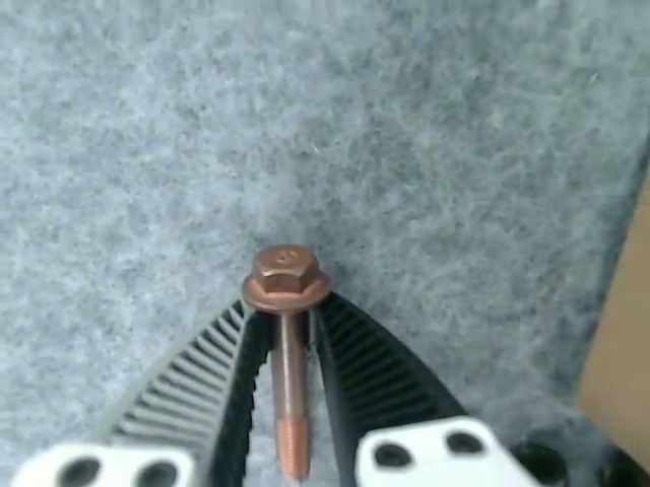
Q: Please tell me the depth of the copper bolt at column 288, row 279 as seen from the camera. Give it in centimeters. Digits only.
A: 10.6
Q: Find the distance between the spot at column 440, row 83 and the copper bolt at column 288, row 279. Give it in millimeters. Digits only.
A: 61
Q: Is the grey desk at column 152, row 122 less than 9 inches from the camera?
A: Yes
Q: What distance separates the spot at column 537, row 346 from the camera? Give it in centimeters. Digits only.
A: 12.7
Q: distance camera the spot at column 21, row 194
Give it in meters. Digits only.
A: 0.118
